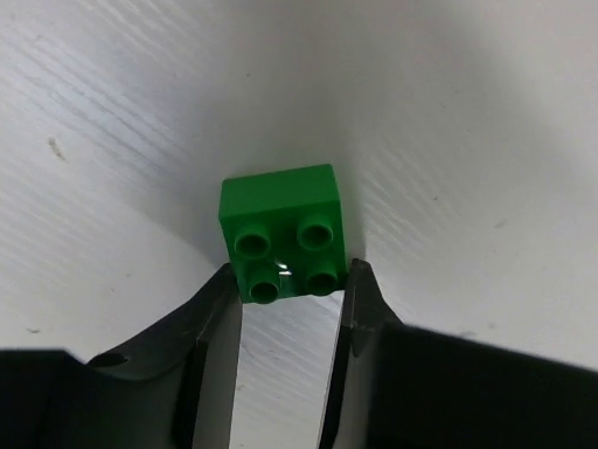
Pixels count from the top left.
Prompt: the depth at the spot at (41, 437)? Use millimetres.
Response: About 43 millimetres from the camera.

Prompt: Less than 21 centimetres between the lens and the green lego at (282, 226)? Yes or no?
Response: yes

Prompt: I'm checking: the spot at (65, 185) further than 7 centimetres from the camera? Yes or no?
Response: yes

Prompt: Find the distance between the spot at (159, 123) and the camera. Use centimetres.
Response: It's roughly 11.9 centimetres from the lens.

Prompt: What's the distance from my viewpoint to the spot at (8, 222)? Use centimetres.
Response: It's roughly 13.3 centimetres from the lens.

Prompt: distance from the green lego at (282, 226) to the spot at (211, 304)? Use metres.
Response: It's about 0.028 metres.

